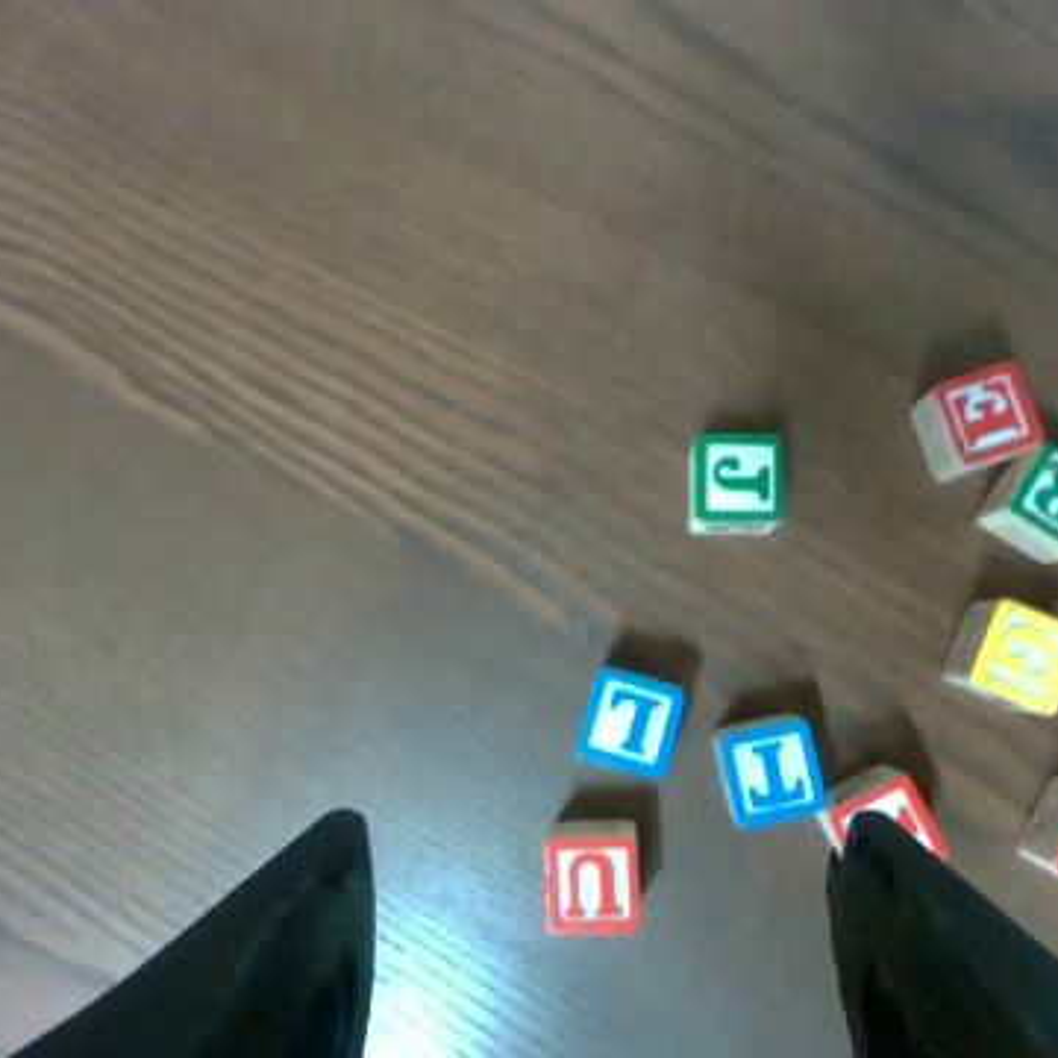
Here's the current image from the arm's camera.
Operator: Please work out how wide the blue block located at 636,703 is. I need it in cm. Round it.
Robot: 3 cm.
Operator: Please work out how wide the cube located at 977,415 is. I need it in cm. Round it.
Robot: 4 cm.
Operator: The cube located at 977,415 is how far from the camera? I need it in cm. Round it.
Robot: 32 cm.
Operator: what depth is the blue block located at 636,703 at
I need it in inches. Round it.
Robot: 12 in.
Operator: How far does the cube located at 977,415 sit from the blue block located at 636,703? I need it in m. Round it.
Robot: 0.15 m.
